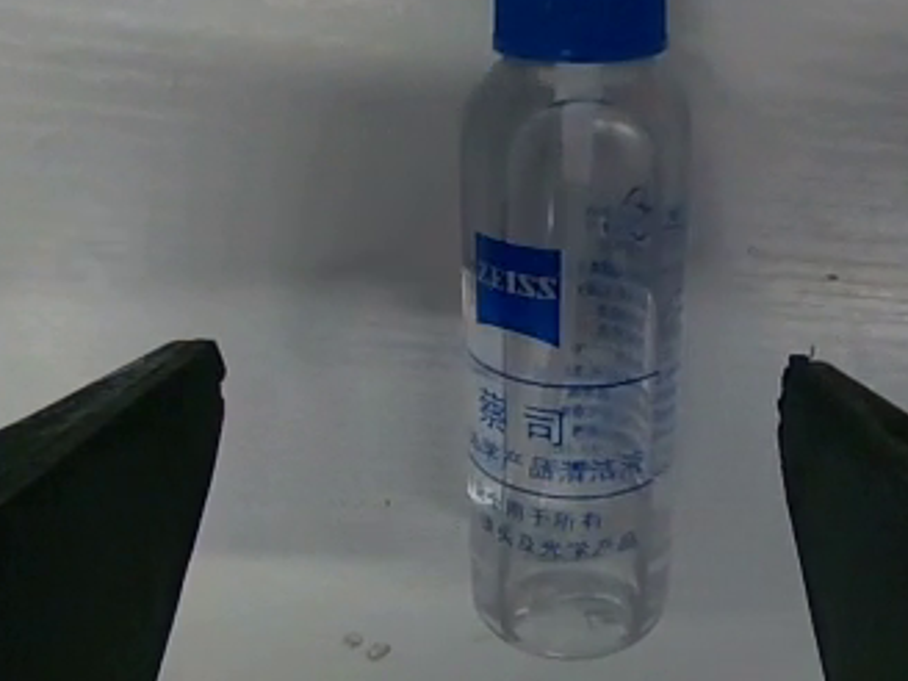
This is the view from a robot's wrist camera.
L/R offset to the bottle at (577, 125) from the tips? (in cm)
1.1 cm to the right
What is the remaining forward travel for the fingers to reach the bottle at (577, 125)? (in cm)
1.9 cm
